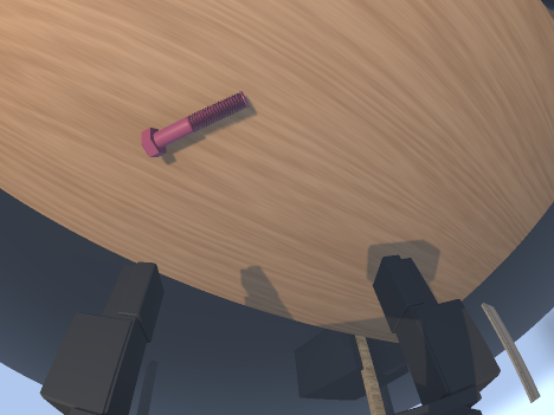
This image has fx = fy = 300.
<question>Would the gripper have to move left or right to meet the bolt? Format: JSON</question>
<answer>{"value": "left"}</answer>
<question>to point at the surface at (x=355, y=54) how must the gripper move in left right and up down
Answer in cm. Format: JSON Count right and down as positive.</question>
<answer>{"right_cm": 6.1, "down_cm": -9.1}</answer>
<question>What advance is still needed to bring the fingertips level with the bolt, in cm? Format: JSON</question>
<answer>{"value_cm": 8.9}</answer>
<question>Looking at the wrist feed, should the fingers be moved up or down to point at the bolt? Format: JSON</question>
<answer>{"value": "up"}</answer>
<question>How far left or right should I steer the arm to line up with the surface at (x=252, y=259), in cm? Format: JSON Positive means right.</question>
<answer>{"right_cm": -0.5}</answer>
